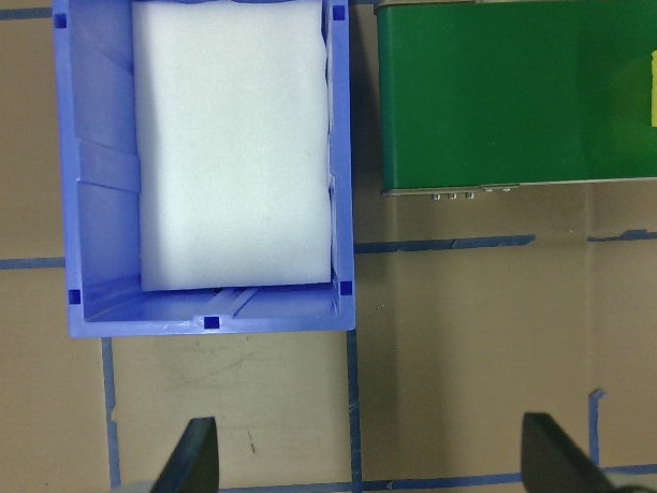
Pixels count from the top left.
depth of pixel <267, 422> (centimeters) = 54.5
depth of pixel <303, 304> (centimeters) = 42.7
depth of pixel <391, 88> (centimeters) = 42.7
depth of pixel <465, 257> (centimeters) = 53.0
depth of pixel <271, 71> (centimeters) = 46.3
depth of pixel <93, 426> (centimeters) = 54.7
